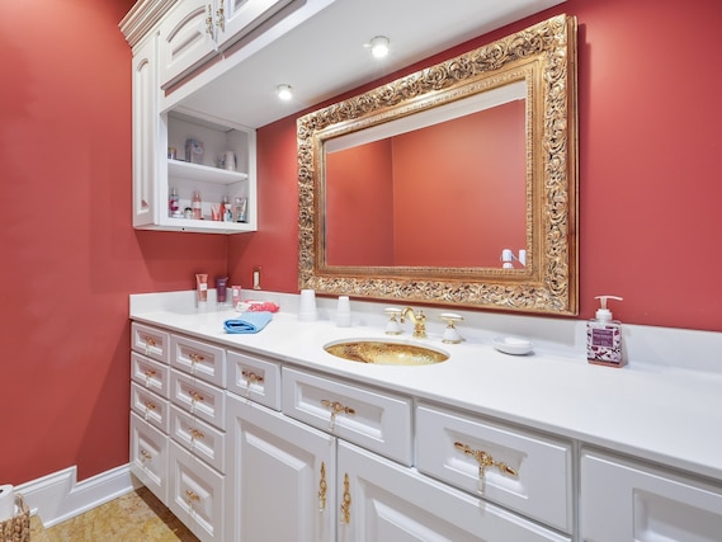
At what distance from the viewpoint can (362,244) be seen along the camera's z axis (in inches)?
61.7

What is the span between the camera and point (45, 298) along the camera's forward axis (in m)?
1.62

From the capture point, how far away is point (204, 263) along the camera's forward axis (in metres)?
2.16

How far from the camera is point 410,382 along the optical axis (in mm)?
805

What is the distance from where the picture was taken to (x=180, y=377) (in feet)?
4.82

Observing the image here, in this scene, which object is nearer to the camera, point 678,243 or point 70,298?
point 678,243

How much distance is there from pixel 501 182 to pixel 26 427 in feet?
7.26

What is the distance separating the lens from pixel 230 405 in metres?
1.23

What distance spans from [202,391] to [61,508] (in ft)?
3.52

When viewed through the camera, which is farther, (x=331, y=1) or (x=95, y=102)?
(x=95, y=102)

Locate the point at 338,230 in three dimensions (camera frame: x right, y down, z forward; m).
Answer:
(-0.11, -0.19, 1.65)

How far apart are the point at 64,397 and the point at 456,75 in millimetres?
2185

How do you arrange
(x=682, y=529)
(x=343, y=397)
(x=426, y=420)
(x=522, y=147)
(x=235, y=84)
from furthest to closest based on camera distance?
(x=235, y=84), (x=522, y=147), (x=343, y=397), (x=426, y=420), (x=682, y=529)

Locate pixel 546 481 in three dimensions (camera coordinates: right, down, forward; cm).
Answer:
(31, 36, 63)

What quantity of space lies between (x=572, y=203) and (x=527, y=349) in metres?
0.43

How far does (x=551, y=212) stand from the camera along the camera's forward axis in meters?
1.07

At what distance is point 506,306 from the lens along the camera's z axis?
45.2 inches

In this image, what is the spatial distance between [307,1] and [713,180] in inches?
46.0

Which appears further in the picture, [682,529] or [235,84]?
[235,84]

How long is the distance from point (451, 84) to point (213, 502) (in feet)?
5.56

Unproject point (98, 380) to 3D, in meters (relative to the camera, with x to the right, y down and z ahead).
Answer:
(-1.32, 0.55, 1.79)

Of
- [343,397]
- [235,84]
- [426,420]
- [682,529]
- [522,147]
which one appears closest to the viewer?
[682,529]

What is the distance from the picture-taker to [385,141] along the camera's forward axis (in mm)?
1472
